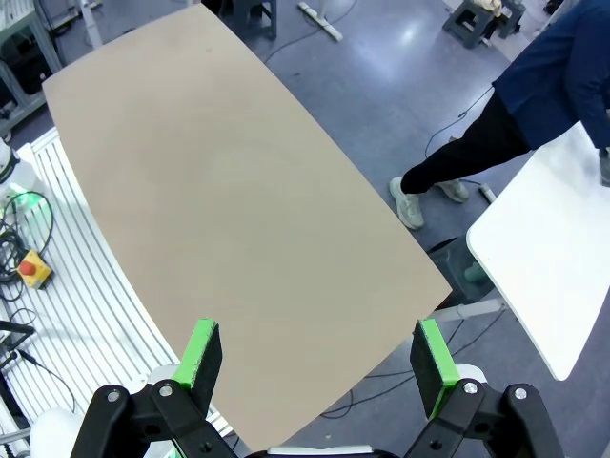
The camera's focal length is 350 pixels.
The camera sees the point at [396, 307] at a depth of 76.3 centimetres.
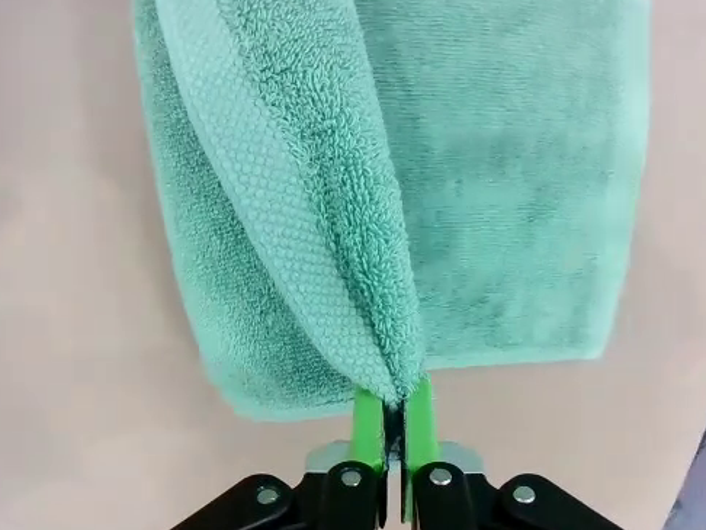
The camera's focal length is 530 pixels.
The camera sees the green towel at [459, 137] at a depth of 19.4 centimetres.
